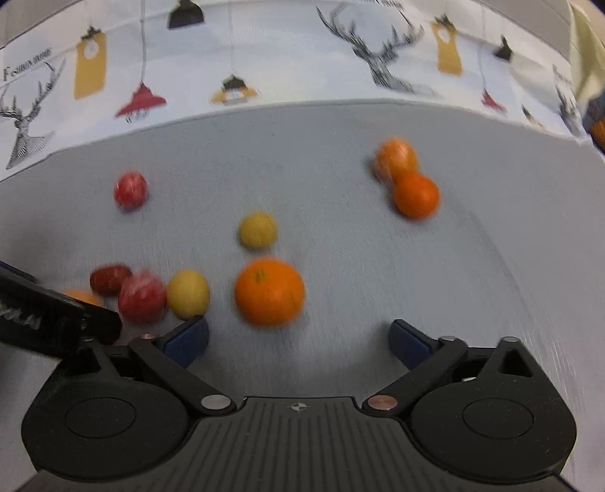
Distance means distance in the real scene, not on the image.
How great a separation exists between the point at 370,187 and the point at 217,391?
0.651 ft

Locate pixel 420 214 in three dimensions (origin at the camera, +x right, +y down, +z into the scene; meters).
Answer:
(0.089, -0.030, 0.196)

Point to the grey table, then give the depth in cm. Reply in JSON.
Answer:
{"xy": [473, 265], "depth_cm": 17.6}

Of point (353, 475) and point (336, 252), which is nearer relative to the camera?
point (353, 475)

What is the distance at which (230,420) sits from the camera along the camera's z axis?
0.051 m

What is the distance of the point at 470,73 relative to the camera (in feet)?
1.286

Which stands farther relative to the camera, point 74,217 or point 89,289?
point 74,217

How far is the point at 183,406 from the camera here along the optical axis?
0.054m

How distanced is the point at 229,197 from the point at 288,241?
0.206 feet

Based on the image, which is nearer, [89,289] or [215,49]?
[89,289]

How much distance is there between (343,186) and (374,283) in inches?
3.55

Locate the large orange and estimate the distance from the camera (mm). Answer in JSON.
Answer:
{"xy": [269, 291], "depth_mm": 138}

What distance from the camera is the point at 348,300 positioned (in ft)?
0.521

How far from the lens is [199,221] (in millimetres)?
193

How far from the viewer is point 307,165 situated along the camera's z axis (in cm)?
23.5

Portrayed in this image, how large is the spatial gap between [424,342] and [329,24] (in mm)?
454

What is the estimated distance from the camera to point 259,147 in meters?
0.251

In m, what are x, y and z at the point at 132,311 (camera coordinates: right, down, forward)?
(-0.091, 0.031, 0.132)

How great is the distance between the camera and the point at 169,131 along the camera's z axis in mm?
274
